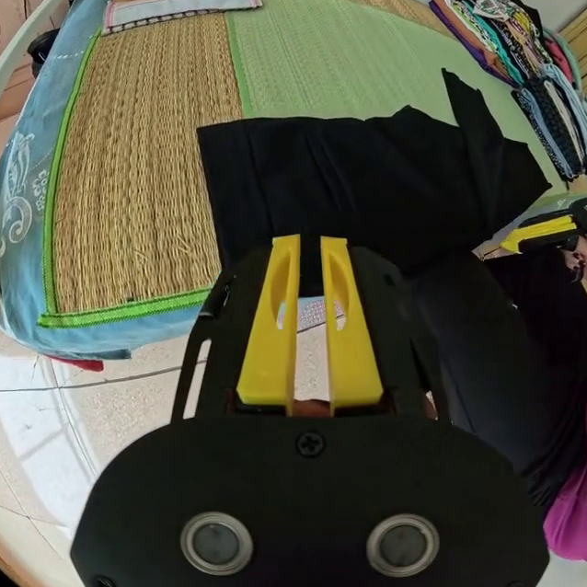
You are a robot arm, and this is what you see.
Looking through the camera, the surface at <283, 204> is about 33 cm away.
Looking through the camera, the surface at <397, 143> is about 41 cm away.
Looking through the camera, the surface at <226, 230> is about 31 cm away.
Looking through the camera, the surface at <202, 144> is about 32 cm away.
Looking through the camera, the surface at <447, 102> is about 50 cm away.
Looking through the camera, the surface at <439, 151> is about 44 cm away.
